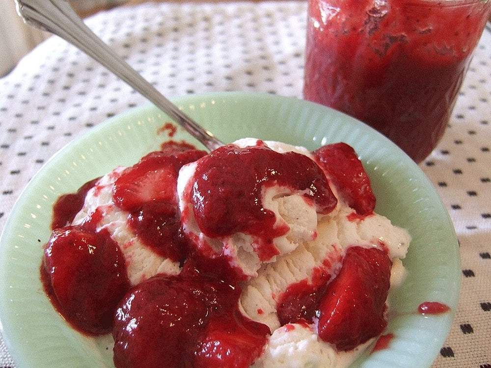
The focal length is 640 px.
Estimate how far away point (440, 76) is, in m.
0.265
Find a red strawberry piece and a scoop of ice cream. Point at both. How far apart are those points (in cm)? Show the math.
Red strawberry piece: pixel (85, 277), depth: about 21.3 cm
Scoop of ice cream: pixel (320, 259), depth: about 22.7 cm
Gap in the image plane: about 8.0 cm
Depth gap = 22.7 - 21.3 = 1.4 cm
Straight-line distance = sqrt(gap in the image plane^2 + depth gap^2) = sqrt(8.0^2 + 1.4^2) = 8.1 cm
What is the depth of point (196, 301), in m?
0.210
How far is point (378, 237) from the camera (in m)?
0.231
